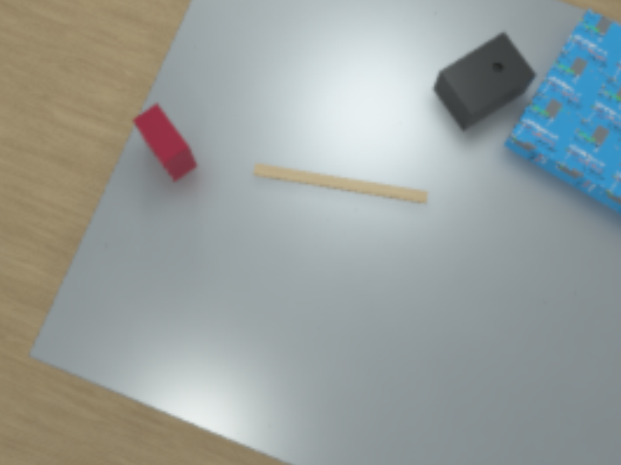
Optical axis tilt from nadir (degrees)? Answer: ~12 degrees
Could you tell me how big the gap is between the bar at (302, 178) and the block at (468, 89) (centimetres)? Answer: ~9.4 cm
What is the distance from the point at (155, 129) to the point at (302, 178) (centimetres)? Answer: ~19.5 cm
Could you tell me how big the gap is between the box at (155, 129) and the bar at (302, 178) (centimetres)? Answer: ~7.3 cm
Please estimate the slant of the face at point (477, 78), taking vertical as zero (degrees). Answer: ~90 degrees
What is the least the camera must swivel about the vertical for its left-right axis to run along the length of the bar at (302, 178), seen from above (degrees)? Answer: ~10 degrees
